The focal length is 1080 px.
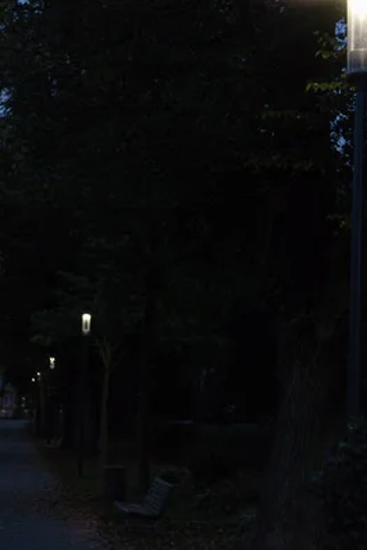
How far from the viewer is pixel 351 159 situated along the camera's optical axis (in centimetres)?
993

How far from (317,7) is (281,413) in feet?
13.3

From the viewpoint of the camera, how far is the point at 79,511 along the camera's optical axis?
57.2ft

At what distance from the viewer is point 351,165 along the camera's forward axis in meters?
9.88

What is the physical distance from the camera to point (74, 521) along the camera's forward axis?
16.2 meters

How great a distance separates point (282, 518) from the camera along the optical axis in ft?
34.8

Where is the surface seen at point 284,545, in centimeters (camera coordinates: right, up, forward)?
(98, -263, 1049)

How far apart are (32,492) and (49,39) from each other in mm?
13131

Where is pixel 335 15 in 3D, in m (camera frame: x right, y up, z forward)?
(1.38, 2.35, 9.77)

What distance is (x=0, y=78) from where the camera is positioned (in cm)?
1199

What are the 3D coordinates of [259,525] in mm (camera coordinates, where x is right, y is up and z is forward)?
(763, -2526, 10882)

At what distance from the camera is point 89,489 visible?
2187cm

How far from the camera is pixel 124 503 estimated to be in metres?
16.2

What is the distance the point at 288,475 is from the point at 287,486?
0.11 meters

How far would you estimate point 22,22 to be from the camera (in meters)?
11.7

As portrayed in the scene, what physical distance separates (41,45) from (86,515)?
27.0ft

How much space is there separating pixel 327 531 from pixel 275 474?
547cm

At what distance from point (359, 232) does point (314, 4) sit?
3496 millimetres
